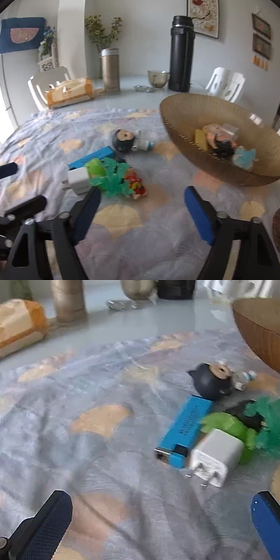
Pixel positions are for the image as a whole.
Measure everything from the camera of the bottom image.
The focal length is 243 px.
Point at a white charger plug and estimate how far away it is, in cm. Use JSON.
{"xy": [216, 457], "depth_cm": 15.6}
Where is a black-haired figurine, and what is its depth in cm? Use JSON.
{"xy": [211, 380], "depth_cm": 22.3}
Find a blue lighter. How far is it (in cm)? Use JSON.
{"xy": [184, 429], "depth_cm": 19.7}
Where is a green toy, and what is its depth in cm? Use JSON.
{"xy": [265, 425], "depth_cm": 17.5}
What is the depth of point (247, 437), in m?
0.171
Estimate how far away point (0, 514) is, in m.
0.143
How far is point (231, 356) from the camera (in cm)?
32.4
